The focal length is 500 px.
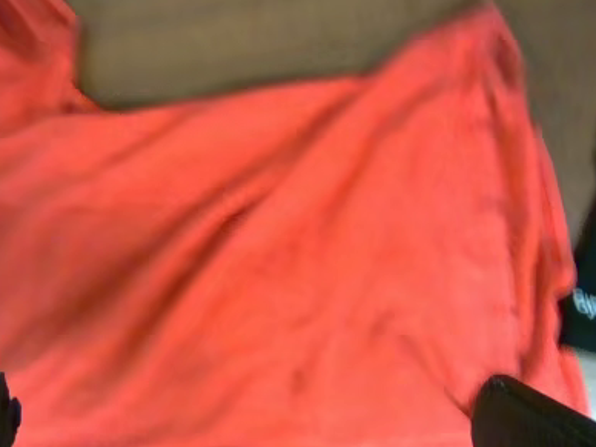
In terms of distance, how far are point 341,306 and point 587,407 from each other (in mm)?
184

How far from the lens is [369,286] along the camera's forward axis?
37.6 centimetres

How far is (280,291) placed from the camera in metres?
0.378

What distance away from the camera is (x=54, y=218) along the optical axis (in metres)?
0.390

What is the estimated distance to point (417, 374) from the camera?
14.79 inches

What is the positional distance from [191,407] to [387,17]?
331 mm

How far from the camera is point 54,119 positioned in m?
0.384

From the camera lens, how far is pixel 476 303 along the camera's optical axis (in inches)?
14.72

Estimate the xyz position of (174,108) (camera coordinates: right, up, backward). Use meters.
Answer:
(-0.097, 0.090, -0.381)

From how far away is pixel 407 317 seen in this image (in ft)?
1.231

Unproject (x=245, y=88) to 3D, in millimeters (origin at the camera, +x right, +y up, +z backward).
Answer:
(-41, 104, -379)

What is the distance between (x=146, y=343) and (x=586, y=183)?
0.341m

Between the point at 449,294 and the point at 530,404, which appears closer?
the point at 530,404

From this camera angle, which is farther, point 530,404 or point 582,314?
point 582,314

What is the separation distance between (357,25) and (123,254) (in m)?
0.250

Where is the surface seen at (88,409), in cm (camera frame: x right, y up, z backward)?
(-16.9, -15.0, -38.5)

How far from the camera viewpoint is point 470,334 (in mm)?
375

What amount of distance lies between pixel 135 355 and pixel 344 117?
246 mm

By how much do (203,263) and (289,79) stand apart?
155 mm

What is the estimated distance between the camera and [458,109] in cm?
36.9
